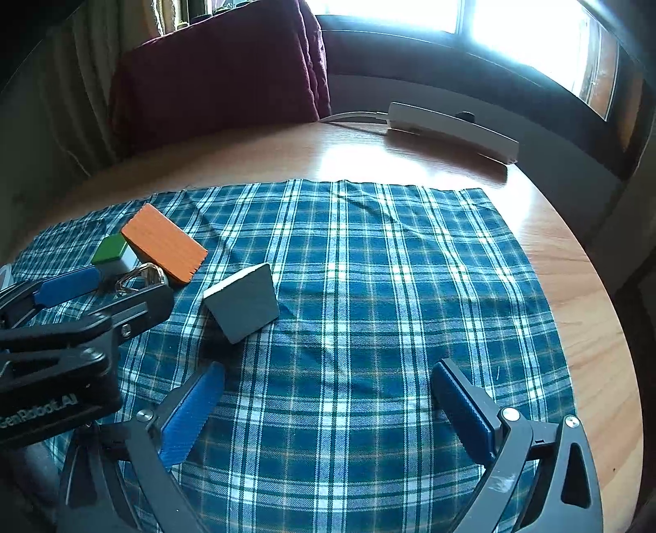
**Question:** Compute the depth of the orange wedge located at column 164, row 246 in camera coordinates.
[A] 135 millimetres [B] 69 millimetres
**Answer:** A

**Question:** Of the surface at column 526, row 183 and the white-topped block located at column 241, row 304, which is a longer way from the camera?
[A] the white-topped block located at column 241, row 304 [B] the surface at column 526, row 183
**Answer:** B

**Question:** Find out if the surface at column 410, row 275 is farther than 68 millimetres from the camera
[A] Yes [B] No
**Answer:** A

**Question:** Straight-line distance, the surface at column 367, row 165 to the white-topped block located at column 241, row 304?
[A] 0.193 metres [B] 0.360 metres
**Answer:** A

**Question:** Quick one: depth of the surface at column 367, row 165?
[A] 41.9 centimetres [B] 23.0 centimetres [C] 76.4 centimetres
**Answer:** B

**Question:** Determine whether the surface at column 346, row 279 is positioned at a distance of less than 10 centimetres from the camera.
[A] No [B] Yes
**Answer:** A

